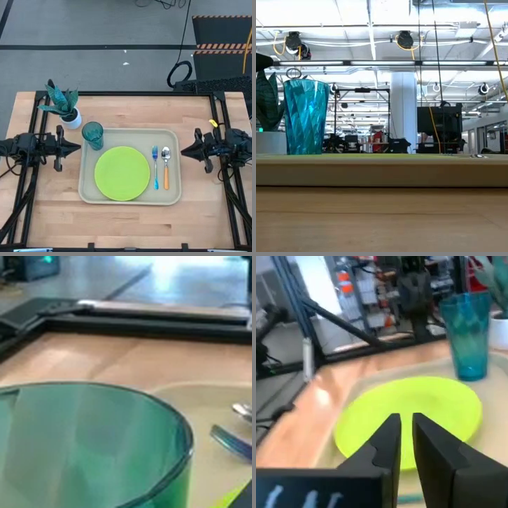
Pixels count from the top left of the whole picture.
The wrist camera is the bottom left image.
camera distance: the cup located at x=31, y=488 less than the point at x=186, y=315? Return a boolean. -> True
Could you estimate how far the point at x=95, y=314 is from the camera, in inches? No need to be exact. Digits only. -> 32
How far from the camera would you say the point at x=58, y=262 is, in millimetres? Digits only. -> 4812
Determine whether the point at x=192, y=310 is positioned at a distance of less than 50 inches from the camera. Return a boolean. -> True
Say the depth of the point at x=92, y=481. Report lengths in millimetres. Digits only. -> 205
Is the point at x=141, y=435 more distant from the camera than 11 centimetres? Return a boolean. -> True
